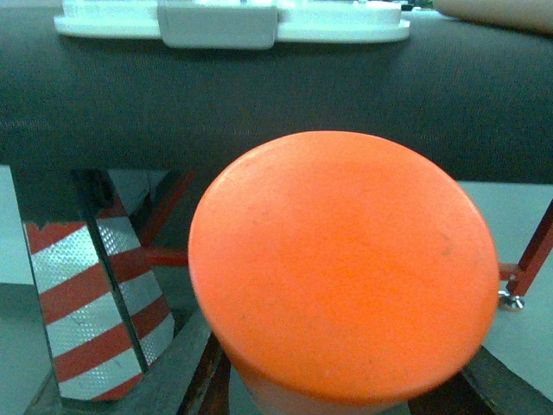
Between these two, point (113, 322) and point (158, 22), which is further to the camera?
point (113, 322)

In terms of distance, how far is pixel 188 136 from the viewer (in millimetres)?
187

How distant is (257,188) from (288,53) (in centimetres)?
15.8

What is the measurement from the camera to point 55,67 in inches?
7.59

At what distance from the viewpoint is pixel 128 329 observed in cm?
64.1

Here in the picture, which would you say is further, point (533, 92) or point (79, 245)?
point (79, 245)

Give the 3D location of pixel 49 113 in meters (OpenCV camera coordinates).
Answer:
(-0.126, -0.055, 0.188)

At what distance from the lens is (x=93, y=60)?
195 millimetres

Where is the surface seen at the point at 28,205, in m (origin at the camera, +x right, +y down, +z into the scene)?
(-0.383, -0.015, 0.524)

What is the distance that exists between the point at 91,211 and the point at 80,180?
5.3 centimetres

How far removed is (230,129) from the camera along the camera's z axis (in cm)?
18.5

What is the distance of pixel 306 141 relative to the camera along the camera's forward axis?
0.217 feet

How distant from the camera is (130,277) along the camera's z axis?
64.6 centimetres

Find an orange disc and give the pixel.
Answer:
(346, 269)

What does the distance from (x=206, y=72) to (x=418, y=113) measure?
11.6 cm

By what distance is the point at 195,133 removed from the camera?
0.186 metres

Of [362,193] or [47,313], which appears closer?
[362,193]

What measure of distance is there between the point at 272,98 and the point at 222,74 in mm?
31
